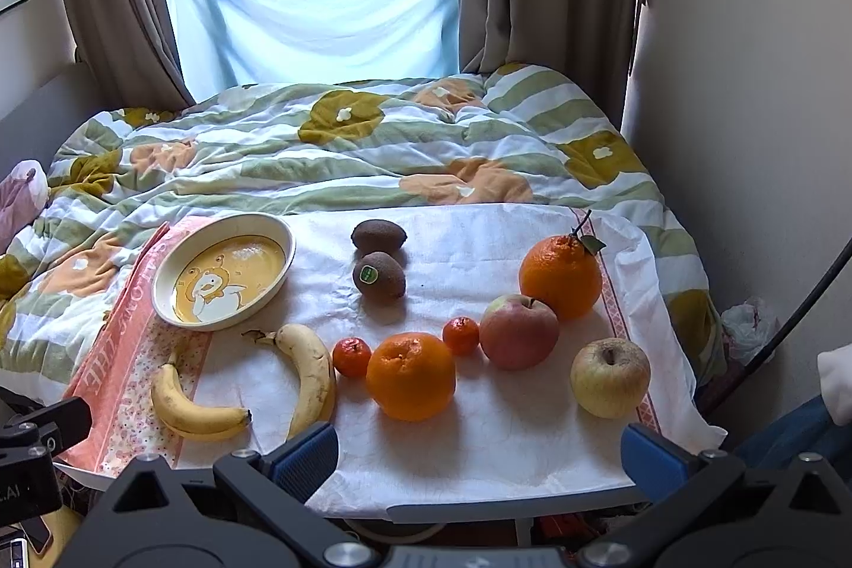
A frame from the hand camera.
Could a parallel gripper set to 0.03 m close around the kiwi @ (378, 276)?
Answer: no
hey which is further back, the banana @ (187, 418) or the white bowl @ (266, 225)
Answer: white bowl
